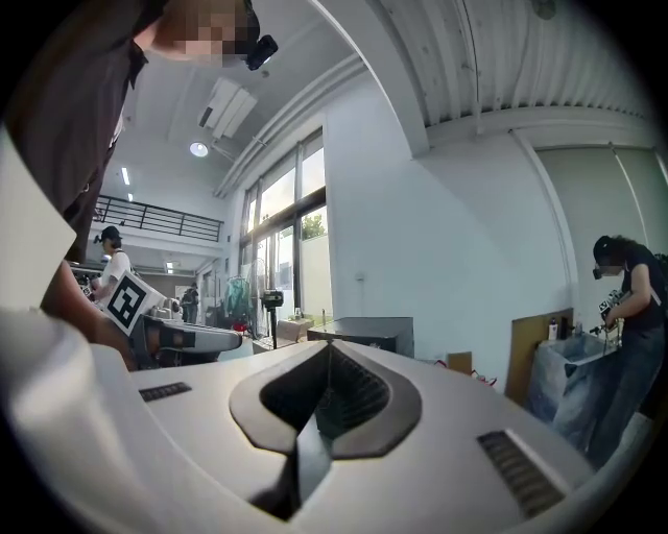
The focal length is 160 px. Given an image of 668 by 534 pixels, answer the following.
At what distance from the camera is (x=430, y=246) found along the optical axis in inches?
49.62

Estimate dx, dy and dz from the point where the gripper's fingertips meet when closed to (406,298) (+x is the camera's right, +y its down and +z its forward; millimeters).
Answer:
(657, 259, 1231)

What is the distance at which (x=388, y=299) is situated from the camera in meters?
1.431

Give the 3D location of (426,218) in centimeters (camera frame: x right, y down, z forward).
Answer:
(83.9, -42.0, 129.6)

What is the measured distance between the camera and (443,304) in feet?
3.781

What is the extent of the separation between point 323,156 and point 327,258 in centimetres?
201.6

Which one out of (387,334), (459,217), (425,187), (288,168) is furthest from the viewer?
(288,168)

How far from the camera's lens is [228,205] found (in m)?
4.628

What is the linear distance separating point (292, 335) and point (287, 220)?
2.079m

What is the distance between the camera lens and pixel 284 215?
291.8 cm

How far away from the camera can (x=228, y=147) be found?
3.388 m

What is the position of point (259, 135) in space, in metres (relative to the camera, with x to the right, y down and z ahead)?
(-1.814, -3.126, 2.964)

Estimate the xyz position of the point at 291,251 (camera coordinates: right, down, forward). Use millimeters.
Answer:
(-779, -227, 2807)

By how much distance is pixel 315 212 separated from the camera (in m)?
2.623

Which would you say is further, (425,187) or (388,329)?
(425,187)

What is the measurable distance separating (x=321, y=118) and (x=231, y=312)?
4583 millimetres

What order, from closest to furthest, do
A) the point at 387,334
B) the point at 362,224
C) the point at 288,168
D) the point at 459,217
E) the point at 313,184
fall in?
the point at 387,334 < the point at 459,217 < the point at 362,224 < the point at 313,184 < the point at 288,168

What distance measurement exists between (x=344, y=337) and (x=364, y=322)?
29.9cm

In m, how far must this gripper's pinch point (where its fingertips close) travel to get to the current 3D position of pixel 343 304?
1.648

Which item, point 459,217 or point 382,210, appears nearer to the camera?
point 459,217

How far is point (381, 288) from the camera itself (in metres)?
1.488

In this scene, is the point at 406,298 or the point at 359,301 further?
the point at 359,301

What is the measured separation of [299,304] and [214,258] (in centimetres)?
396.7

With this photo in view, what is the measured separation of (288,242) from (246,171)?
10.017ft

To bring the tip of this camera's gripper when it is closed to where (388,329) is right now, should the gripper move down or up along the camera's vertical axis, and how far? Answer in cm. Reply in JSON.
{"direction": "down", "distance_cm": 32.2}

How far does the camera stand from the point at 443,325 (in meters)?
1.127

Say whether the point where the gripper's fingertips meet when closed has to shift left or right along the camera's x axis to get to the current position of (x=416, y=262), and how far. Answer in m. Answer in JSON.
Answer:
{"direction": "right", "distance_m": 0.744}
